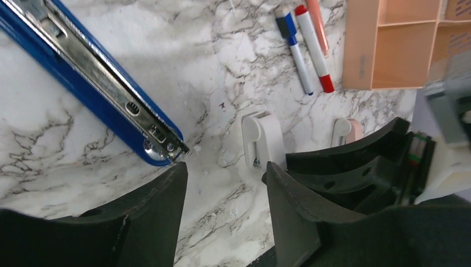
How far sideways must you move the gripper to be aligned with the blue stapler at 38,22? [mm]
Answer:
Close to 88 millimetres left.
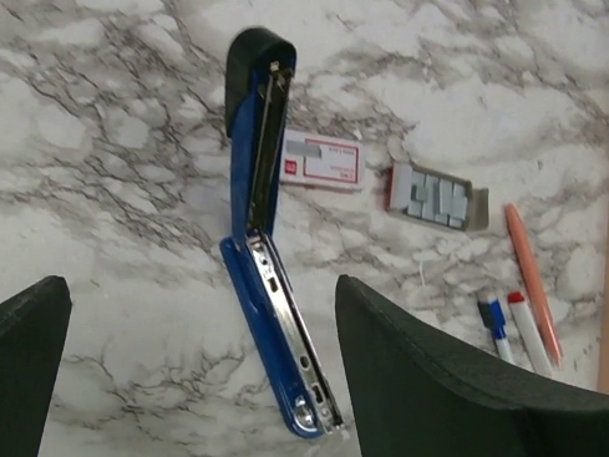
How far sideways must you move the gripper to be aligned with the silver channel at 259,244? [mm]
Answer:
Close to 29 millimetres right.
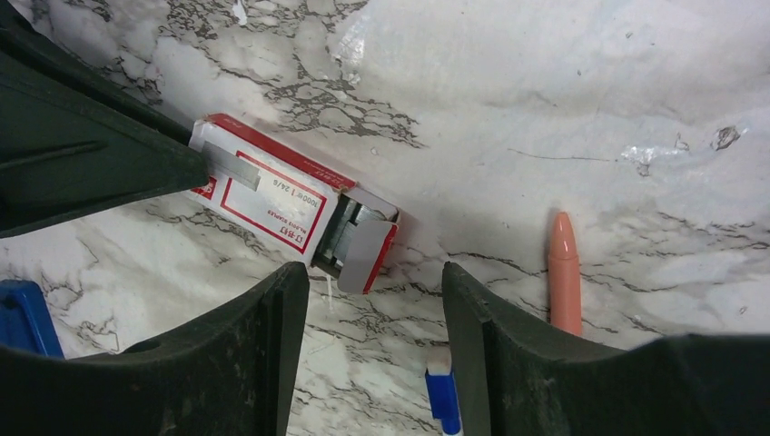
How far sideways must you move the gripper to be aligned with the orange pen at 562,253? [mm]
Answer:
Close to 70 millimetres right.
